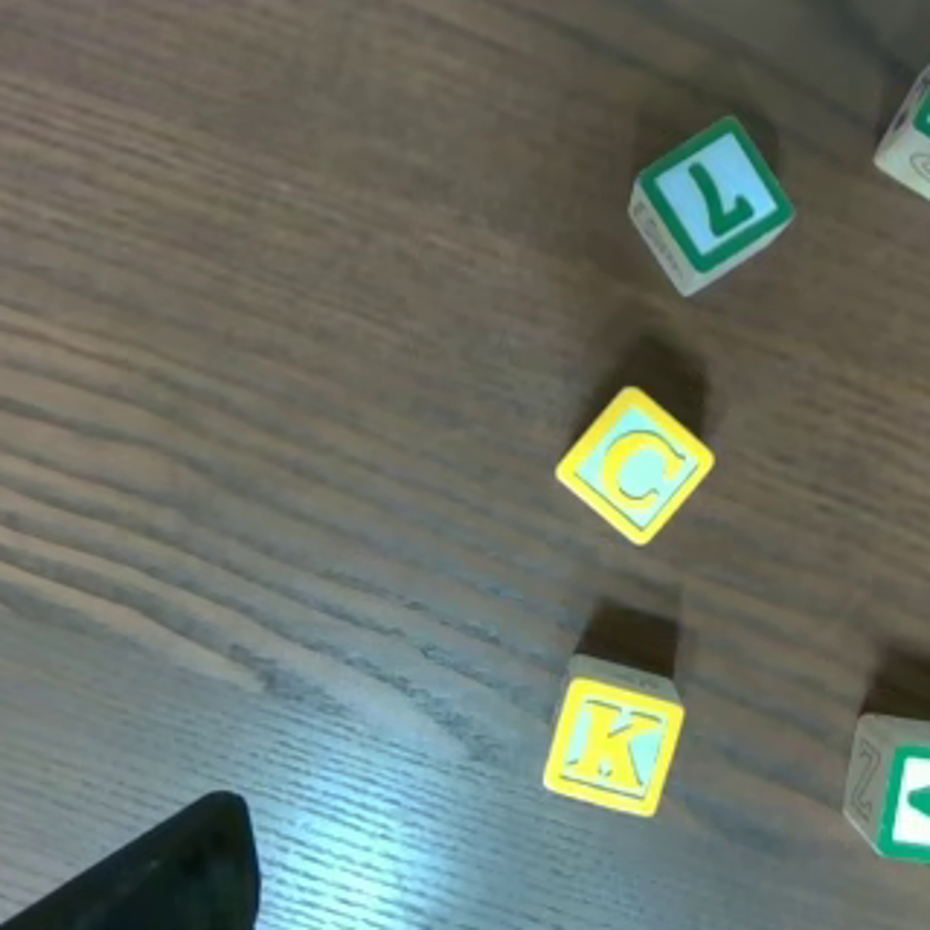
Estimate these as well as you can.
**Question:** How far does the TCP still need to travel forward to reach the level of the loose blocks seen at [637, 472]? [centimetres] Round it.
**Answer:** Approx. 15 centimetres

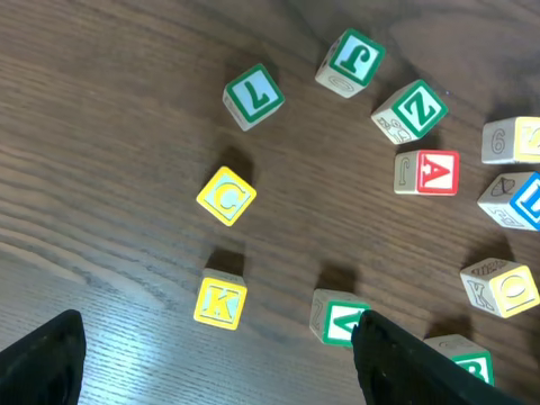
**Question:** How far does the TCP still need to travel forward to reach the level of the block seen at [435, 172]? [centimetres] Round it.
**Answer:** Approx. 16 centimetres

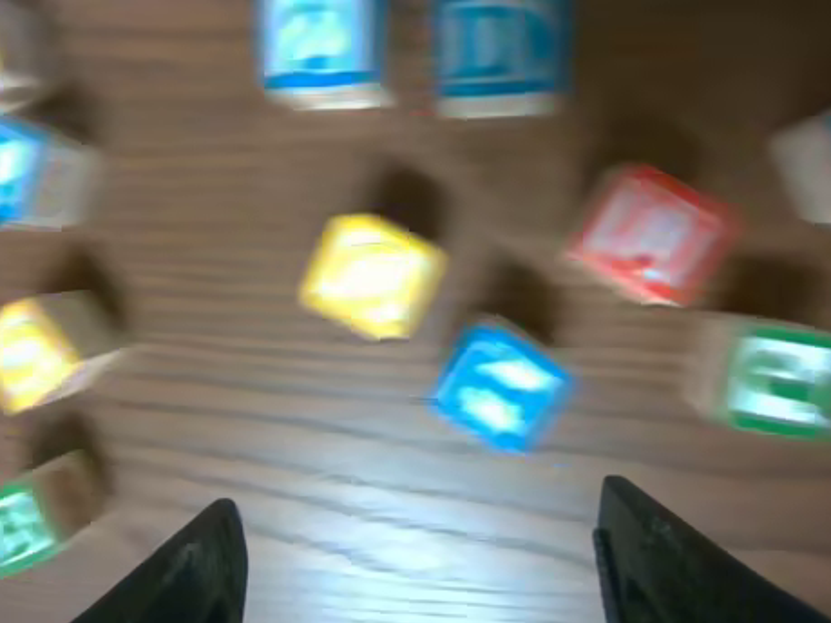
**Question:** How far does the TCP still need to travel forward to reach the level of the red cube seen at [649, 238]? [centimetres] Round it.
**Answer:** Approx. 9 centimetres

